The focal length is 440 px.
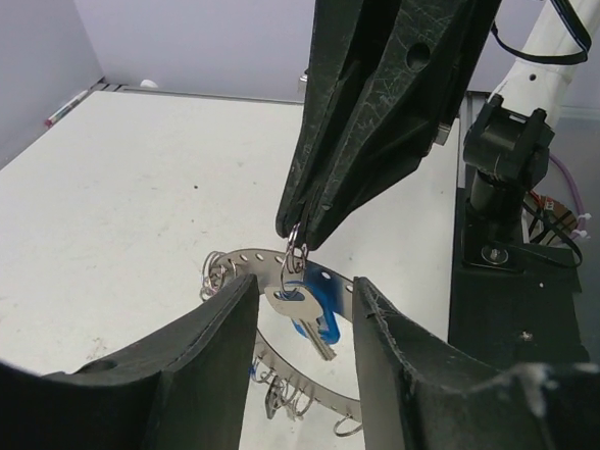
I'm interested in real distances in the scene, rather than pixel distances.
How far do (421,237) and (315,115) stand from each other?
15.97 inches

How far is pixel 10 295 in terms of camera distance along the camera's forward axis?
531mm

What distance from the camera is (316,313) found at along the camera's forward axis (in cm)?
18.6

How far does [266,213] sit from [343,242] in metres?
0.115

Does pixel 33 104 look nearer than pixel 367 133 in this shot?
No

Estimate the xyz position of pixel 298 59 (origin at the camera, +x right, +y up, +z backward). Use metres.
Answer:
(-0.002, 0.302, -0.812)

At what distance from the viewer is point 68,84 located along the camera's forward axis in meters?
0.887

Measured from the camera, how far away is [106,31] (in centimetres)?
88.6

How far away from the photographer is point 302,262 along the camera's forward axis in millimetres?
176

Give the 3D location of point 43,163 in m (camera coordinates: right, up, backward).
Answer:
(-0.413, 0.098, -0.727)

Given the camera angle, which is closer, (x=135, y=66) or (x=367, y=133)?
(x=367, y=133)

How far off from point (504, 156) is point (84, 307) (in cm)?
48.9

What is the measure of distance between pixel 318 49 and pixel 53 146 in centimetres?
73.2

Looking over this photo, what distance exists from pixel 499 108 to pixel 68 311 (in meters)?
0.521

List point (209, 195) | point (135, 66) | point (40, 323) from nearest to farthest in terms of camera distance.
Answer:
point (40, 323), point (209, 195), point (135, 66)

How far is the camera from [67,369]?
451 millimetres

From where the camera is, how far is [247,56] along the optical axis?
32.94 inches

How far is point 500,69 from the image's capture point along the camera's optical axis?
2.397ft

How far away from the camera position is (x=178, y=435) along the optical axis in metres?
0.068

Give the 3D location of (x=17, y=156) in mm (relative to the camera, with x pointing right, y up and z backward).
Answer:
(-465, 113, -746)

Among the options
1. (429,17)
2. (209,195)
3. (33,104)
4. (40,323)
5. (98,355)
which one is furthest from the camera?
(33,104)

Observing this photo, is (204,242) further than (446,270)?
Yes

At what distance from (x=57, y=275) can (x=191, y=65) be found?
51.1 cm
